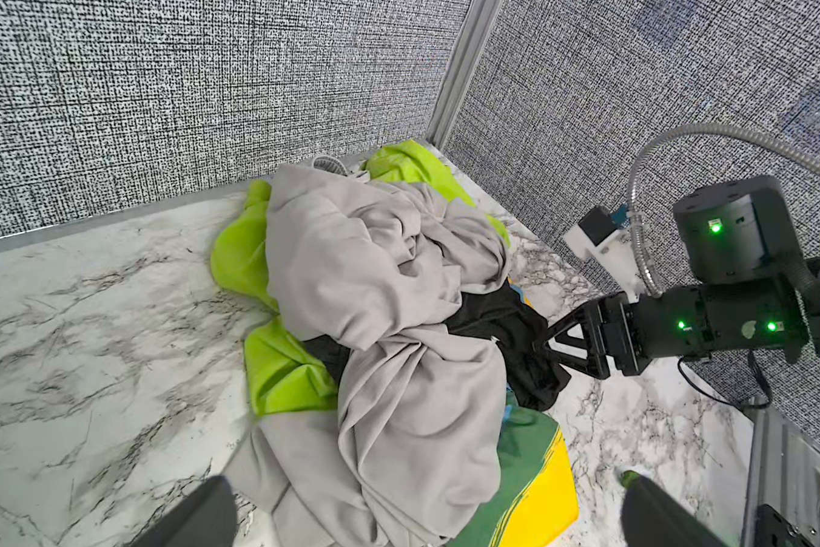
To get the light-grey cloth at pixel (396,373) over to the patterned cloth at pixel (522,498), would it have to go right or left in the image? right
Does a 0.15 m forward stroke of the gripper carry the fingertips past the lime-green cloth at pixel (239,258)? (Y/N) N
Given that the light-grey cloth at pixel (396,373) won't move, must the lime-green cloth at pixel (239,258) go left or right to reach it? right
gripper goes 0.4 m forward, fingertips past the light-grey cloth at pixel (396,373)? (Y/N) Y
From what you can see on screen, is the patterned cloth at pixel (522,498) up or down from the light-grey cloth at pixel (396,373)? down
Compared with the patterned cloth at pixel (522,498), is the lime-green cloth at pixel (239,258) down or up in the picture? up
